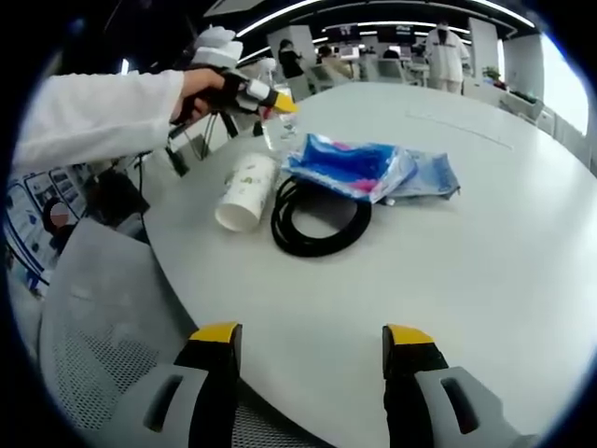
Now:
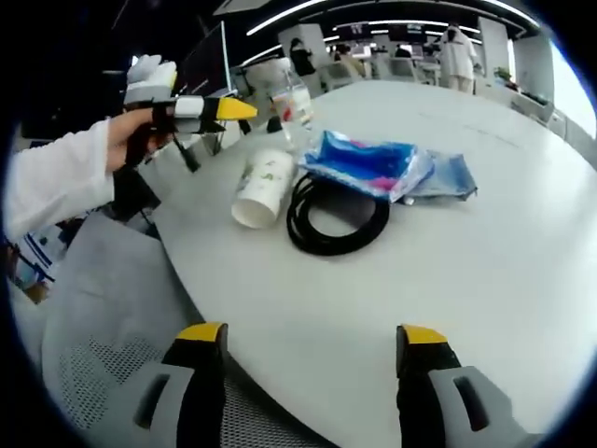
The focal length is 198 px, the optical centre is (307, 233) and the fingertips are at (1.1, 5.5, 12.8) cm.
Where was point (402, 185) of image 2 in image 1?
[382, 186]
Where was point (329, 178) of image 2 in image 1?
[312, 181]
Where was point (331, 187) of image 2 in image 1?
[314, 189]
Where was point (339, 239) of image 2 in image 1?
[321, 240]
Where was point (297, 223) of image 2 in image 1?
[280, 226]
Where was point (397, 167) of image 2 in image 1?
[378, 169]
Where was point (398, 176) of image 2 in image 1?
[379, 178]
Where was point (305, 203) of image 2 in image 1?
[288, 206]
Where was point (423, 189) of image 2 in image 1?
[406, 189]
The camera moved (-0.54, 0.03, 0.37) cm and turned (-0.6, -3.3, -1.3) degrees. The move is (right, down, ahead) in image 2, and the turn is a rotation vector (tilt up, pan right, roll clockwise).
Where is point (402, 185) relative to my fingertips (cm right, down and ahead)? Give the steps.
Same point in image 1: (382, 186)
Lens distortion: small
Corrected for the turn = (382, 186) rotated by (0.6, 3.3, 1.3) degrees = (397, 185)
Disparity in x = 397 - 402 = -5 px, too small to triangulate
Depth by eye ~ 15.9 cm
Right of the camera ~ 8.5 cm
Down from the camera ~ -4.3 cm
Offset = (right, down, depth) - fingertips = (8.5, -4.3, 15.9) - (1.1, 5.5, 12.8) = (7.4, -9.8, 3.1) cm
Between the fingers? no
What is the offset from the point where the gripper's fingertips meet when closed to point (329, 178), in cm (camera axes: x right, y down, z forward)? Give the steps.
Same point in image 1: (312, 181)
Lens distortion: small
Corrected for the turn = (312, 181) rotated by (0.6, 3.3, 1.3) degrees = (325, 179)
Disparity in x = 325 - 329 = -4 px, too small to triangulate
Depth by eye ~ 19.8 cm
Right of the camera = (x - centre x) * depth / focal length = (329 - 307) * 19.8 / 198 = 2.2 cm
Down from the camera = (y - centre y) * depth / focal length = (178 - 233) * 19.8 / 198 = -5.5 cm
Offset = (right, down, depth) - fingertips = (2.2, -5.5, 19.8) - (1.1, 5.5, 12.8) = (1.1, -11.0, 7.0) cm
Between the fingers? no
